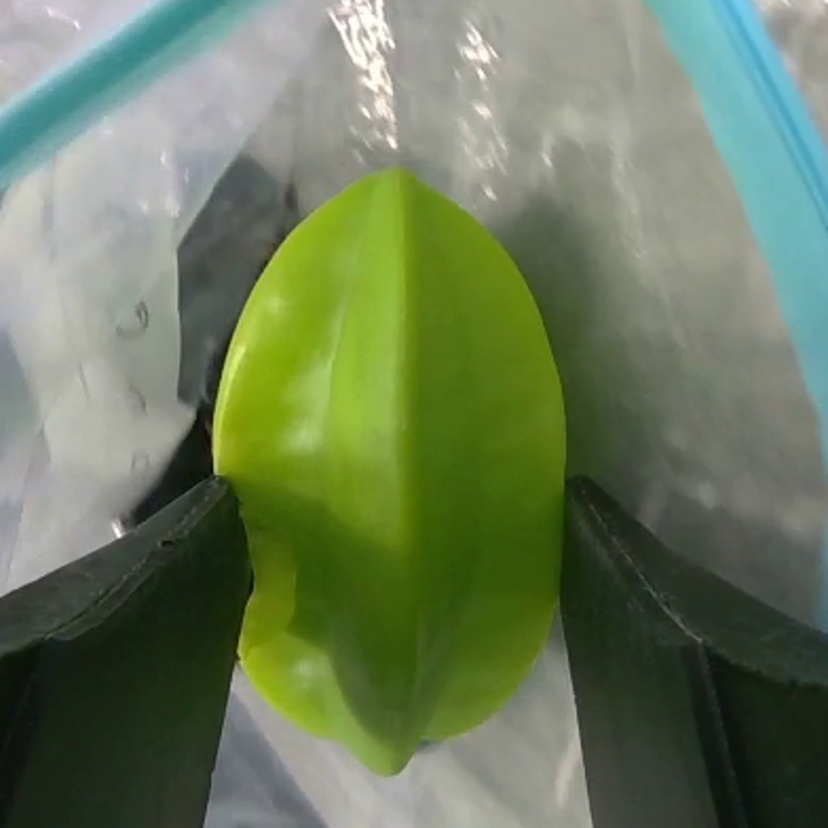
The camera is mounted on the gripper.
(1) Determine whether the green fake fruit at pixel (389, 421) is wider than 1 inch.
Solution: Yes
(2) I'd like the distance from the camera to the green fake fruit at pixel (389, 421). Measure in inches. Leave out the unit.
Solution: 4.6
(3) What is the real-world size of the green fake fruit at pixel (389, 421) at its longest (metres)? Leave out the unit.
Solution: 0.089
